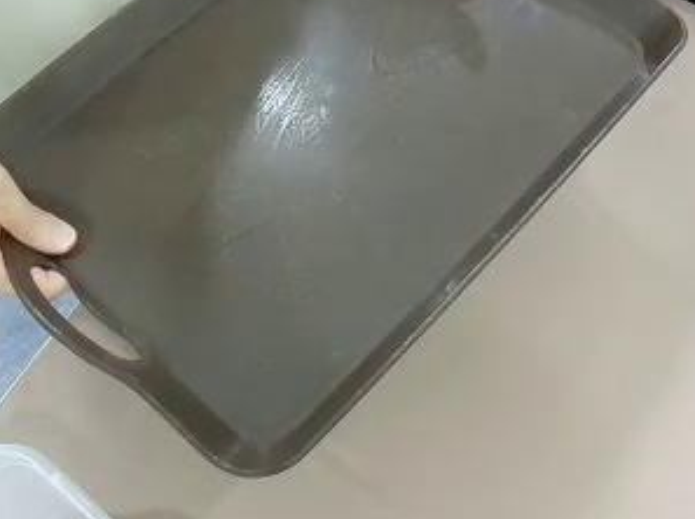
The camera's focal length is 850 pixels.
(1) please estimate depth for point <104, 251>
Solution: Estimated at 47.4 centimetres.
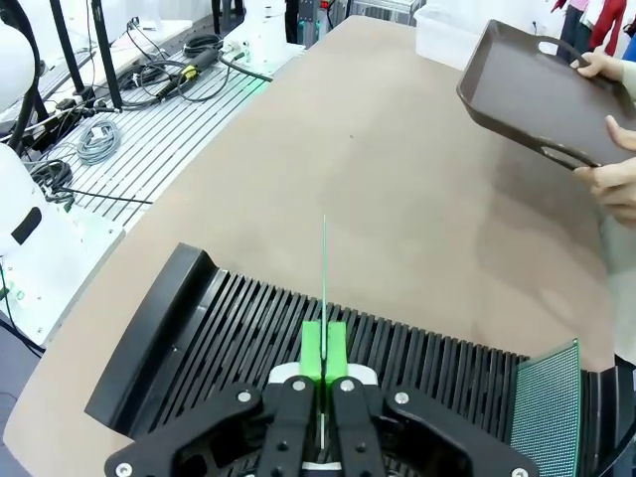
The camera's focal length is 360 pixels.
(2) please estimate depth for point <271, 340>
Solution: Estimated at 29.7 centimetres.
